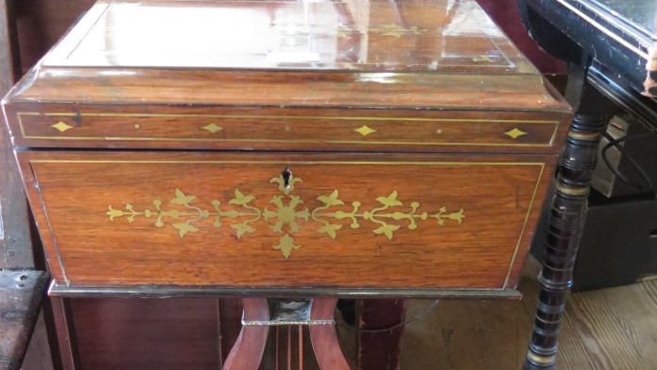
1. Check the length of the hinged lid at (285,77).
approx. 42 cm
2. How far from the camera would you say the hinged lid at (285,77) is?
approx. 83 cm
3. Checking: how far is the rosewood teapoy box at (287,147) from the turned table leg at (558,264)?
approx. 55 cm
